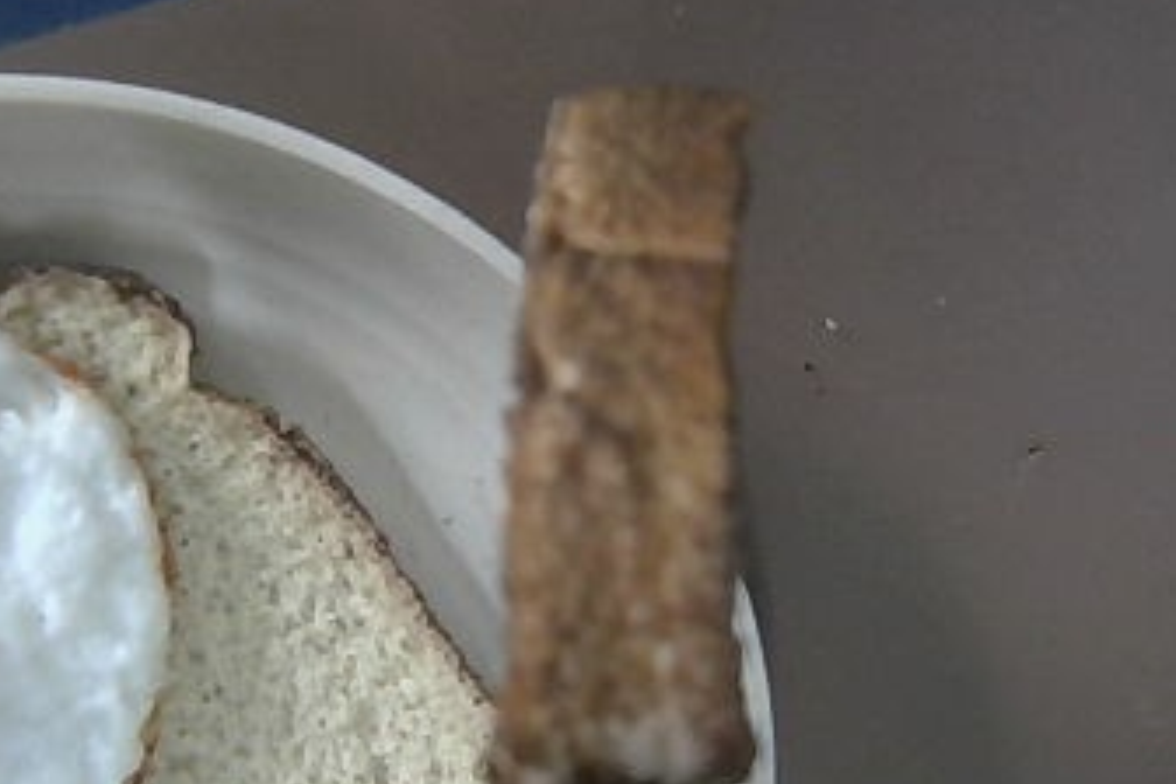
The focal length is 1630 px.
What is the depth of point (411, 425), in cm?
22.7
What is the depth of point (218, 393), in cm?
21.7
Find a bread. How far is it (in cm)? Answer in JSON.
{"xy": [628, 729], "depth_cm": 10.9}
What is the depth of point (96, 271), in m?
0.211
